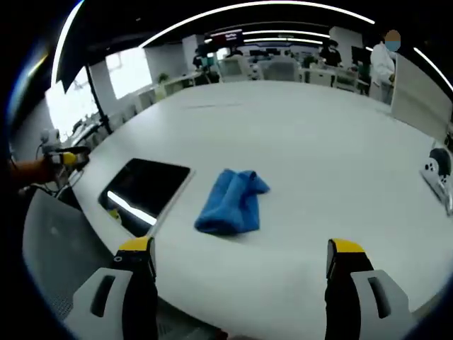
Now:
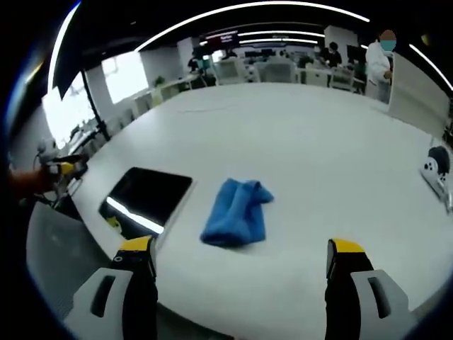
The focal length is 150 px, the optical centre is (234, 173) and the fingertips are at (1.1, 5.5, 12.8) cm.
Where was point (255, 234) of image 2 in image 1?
[248, 222]
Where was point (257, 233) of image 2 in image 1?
[251, 222]
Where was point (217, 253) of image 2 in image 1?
[212, 243]
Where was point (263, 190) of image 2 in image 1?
[259, 180]
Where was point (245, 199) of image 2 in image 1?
[240, 188]
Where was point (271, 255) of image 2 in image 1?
[266, 245]
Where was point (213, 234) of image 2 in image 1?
[207, 221]
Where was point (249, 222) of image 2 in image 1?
[243, 210]
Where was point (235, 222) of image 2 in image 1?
[229, 210]
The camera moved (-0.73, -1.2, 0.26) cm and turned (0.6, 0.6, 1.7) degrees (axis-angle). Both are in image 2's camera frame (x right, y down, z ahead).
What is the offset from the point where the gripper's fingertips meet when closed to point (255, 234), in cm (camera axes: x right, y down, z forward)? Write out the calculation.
In image 1: (248, 222)
Lens distortion: too large to triangulate
Depth ≈ 17.2 cm
Right of the camera ≈ 2.5 cm
Down from the camera ≈ 7.5 cm
Offset = (right, down, depth) - fingertips = (2.5, 7.5, 17.2) - (1.1, 5.5, 12.8) = (1.4, 2.0, 4.4) cm
Between the fingers? no
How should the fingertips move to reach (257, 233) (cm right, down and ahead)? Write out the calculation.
In image 1: (251, 222)
Lens distortion: too large to triangulate
Depth ≈ 17.3 cm
Right of the camera ≈ 2.9 cm
Down from the camera ≈ 7.4 cm
Offset = (right, down, depth) - fingertips = (2.9, 7.4, 17.3) - (1.1, 5.5, 12.8) = (1.8, 1.9, 4.5) cm
Between the fingers? no
